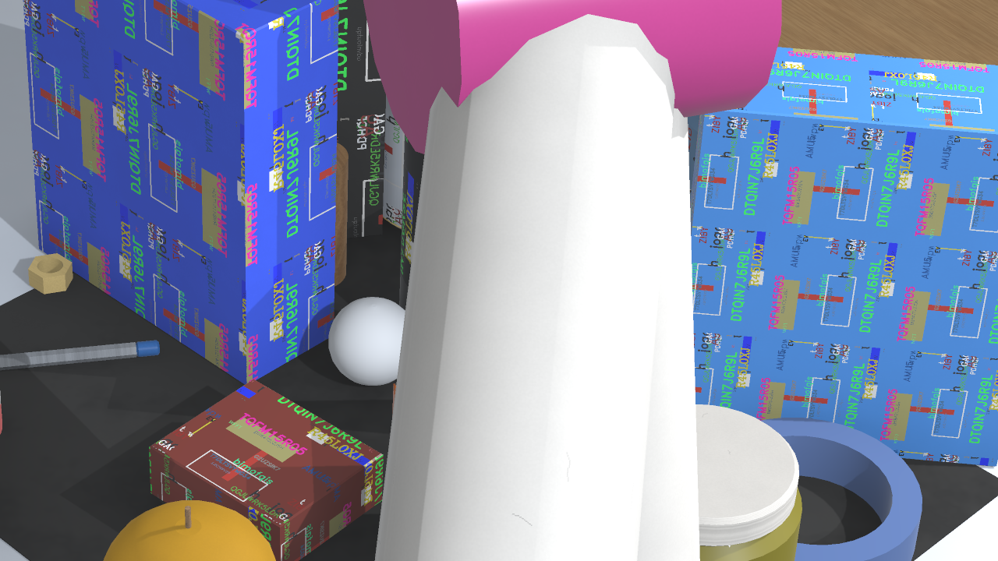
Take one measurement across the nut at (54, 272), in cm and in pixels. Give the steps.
True span ~ 2.1 cm
Endpoints: (29, 276), (72, 270)
Span in pixels = sqrt((72 - 29)**2 + (276 - 270)**2) = 43 px
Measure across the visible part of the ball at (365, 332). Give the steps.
True span ~ 4.2 cm
Endpoints: (359, 383), (370, 297)
Span in pixels = sqrt((370 - 359)**2 + (383 - 297)**2) = 87 px
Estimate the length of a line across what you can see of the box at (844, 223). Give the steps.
True span ~ 17.9 cm
Endpoints: (844, 52), (844, 425)
Span in pixels = 425 - 52 = 373 px
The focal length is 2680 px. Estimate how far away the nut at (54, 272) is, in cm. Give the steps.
Distance from the camera = focal length * true span / span in pixels = 2680 * 2.1 / 43 = 130.9 cm
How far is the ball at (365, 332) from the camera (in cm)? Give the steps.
Distance from the camera = focal length * true span / span in pixels = 2680 * 4.2 / 87 = 129.4 cm
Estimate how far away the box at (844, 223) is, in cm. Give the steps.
Distance from the camera = focal length * true span / span in pixels = 2680 * 17.9 / 373 = 128.6 cm
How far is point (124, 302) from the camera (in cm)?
133.9
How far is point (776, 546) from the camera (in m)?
1.064
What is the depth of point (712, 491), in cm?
105.9
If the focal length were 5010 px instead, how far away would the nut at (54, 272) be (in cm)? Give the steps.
Distance from the camera = focal length * true span / span in pixels = 5010 * 2.1 / 43 = 244.7 cm
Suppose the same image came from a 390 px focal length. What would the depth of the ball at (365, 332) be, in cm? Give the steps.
Distance from the camera = focal length * true span / span in pixels = 390 * 4.2 / 87 = 18.8 cm
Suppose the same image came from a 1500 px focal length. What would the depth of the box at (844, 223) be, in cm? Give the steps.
Distance from the camera = focal length * true span / span in pixels = 1500 * 17.9 / 373 = 72.0 cm
